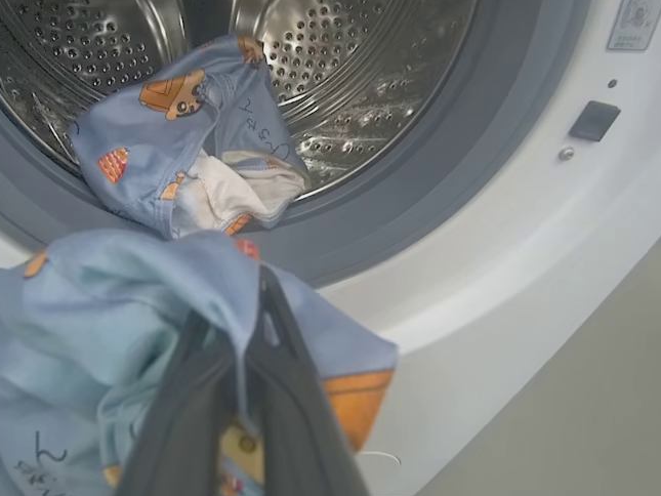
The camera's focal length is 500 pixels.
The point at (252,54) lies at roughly 357 millimetres from the camera.
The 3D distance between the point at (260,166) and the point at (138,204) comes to 115 millimetres.
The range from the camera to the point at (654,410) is 853 millimetres.
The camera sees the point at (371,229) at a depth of 328 millimetres.
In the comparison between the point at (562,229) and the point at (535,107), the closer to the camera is the point at (535,107).
